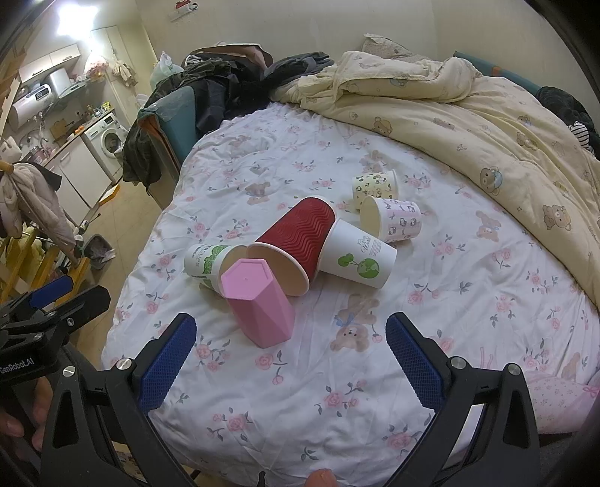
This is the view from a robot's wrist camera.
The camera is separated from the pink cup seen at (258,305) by 19.9 centimetres.
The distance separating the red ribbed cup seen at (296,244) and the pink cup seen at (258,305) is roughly 8.5 centimetres.
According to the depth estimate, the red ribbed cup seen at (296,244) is 25.3 centimetres from the camera.
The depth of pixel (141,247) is 118.5 centimetres.
